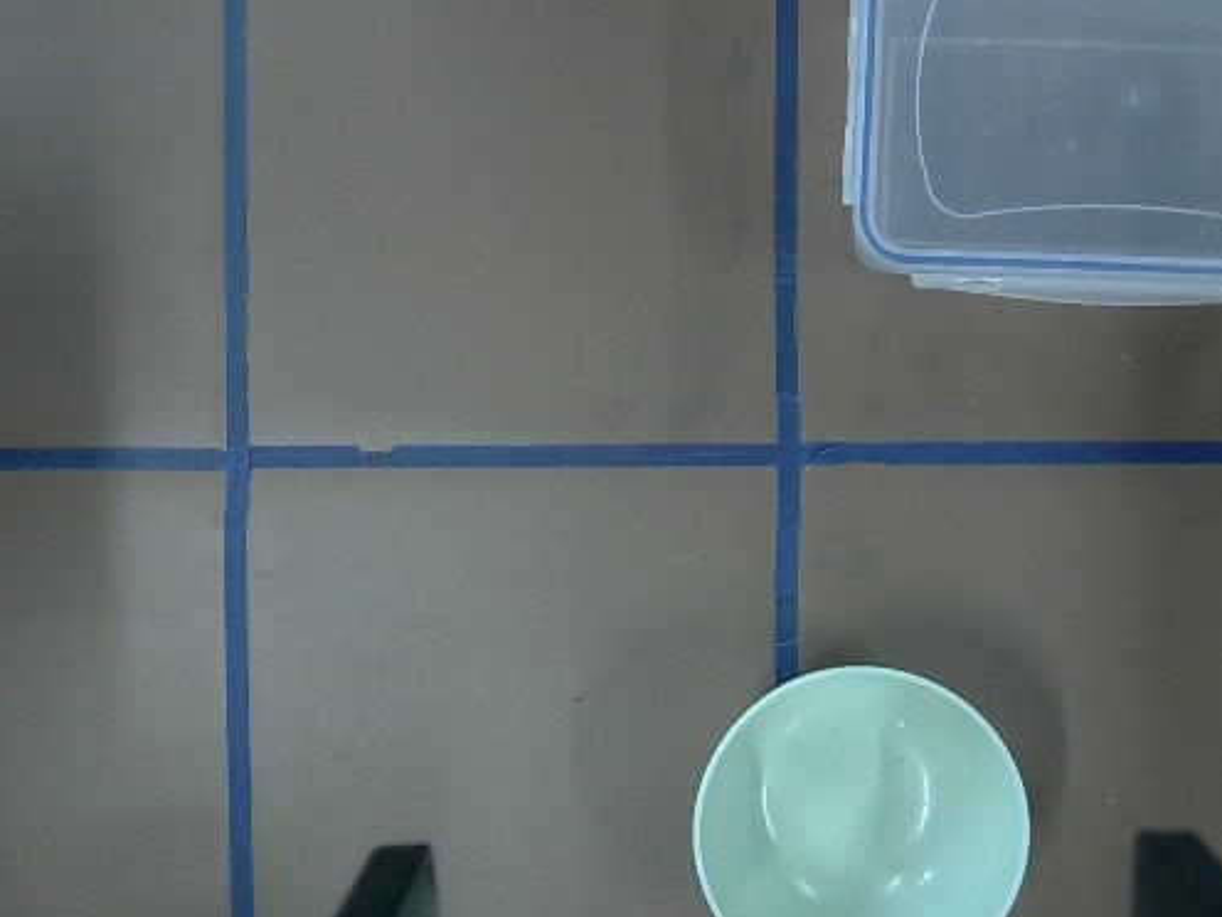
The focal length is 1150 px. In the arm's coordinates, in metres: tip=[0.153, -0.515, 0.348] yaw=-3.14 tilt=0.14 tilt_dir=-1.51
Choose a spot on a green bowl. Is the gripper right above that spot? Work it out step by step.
Green bowl: pixel (861, 814)
Spot straight below the gripper: (730, 604)
Offset right in the image ≈ 0.056 m
Offset up in the image ≈ -0.093 m
Image right, in the arm's axes = (cos(yaw), sin(yaw)) = (cos(-3.14), sin(-3.14)) = (-1.000, -0.002)
Image up, in the arm's axes = (-sin(yaw), cos(yaw)) = (0.002, -1.000)
Move = offset right * image right + offset up * image up = 0.056 * (-1.000, -0.002) + (-0.093) * (0.002, -1.000) = (-0.056, 0.093) m
Target = tip + move = (0.153, -0.515) + (-0.056, 0.093) = (0.097, -0.422) m
Distance to move = sqrt((-0.056)^2 + 0.093^2) = 0.109 m
Lined up (within 0.02 m)? 0.109 >= 0.02, so no
